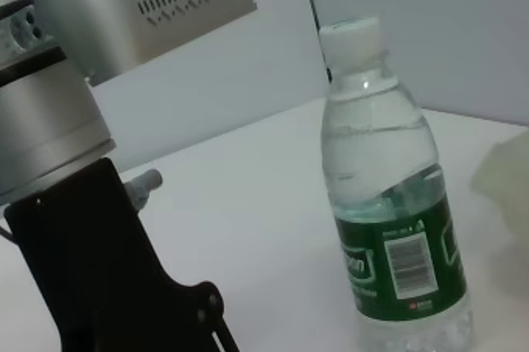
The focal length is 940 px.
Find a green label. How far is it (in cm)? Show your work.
Location: (405, 262)
Opposite edges: (349, 275), (457, 252)
Size in pixels = sqrt((457 - 349)**2 + (275 - 252)**2) = 110 px
Physical size ~ 5.6 cm
Depth = focal length * physical size / size in pixels = 940 * 5.6 / 110 = 47.9 cm
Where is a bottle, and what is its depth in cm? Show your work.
Location: (383, 175)
Opposite edges: (332, 205), (443, 181)
Size in pixels = sqrt((443 - 332)**2 + (205 - 181)**2) = 114 px
Physical size ~ 5.7 cm
Depth = focal length * physical size / size in pixels = 940 * 5.7 / 114 = 47.0 cm
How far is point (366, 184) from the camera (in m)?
0.467
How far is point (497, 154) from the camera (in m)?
0.593
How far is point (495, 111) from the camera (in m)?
0.840
